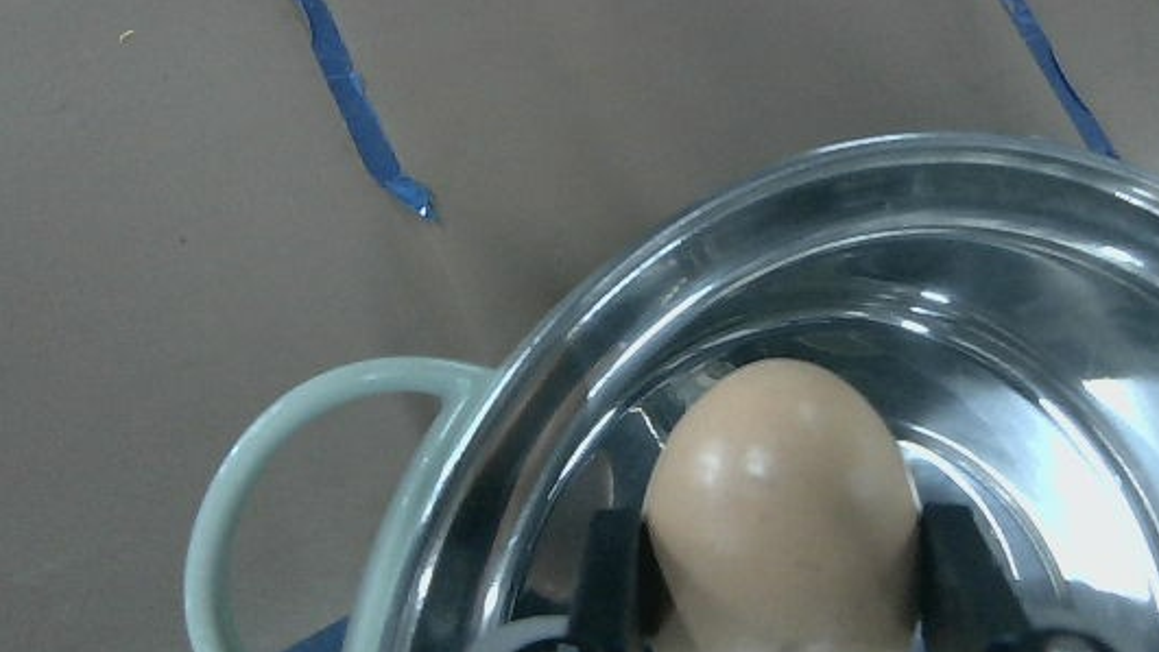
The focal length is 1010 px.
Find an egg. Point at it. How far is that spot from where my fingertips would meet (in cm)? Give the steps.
Where the fingertips would meet: at (778, 570), depth ~ 16.0 cm
Egg: at (778, 498), depth ~ 14.2 cm
Forward = object depth - fingertip depth = 14.2 - 16.0 = -1.8 cm
Right of the fingertips ~ -0.1 cm
Down from the fingertips ~ -1.7 cm
Total distance = sqrt(forward**2 + right**2 + down**2) = sqrt((-1.8)**2 + (-0.1)**2 + (-1.7)**2) = 2.5 cm
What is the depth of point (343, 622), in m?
0.279
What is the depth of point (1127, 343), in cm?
23.0
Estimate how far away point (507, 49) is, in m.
0.336
